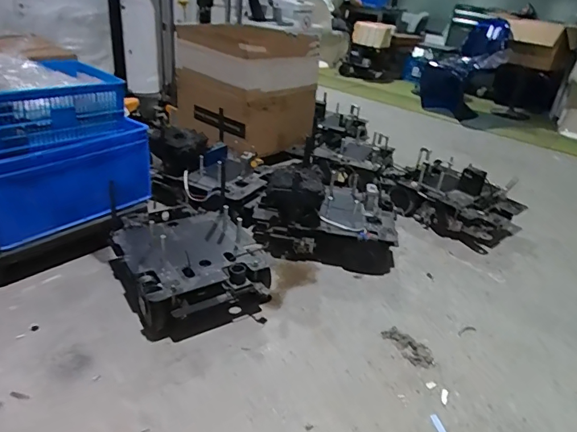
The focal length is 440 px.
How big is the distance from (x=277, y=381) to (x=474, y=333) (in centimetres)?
69.8

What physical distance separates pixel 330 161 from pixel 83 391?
6.172 feet

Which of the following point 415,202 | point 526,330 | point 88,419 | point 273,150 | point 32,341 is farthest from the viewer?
point 273,150

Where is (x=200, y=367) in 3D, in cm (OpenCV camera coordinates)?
(-24.4, 41.8, 121.7)

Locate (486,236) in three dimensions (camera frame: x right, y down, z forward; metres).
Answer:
(0.908, 0.093, 2.028)

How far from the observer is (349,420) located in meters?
1.148

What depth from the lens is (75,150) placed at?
1.554m

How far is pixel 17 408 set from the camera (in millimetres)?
1057

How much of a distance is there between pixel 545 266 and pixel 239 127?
1774 mm

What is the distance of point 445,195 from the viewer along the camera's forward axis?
2115mm

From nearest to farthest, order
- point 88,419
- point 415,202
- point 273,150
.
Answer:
point 88,419 → point 415,202 → point 273,150

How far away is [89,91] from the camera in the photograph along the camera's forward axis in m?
1.530

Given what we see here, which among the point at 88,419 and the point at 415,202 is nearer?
the point at 88,419

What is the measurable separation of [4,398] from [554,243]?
2.240m

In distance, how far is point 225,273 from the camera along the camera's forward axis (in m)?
1.424

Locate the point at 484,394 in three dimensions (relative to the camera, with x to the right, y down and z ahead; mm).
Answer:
(558, 509, 1258)

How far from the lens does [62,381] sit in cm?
115.3

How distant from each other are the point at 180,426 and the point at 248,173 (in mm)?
1356

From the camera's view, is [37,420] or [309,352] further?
[309,352]

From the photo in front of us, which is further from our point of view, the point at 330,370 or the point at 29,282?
the point at 29,282

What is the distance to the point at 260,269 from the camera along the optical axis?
1.467m

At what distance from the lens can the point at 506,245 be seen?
2070 millimetres

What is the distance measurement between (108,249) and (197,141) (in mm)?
779
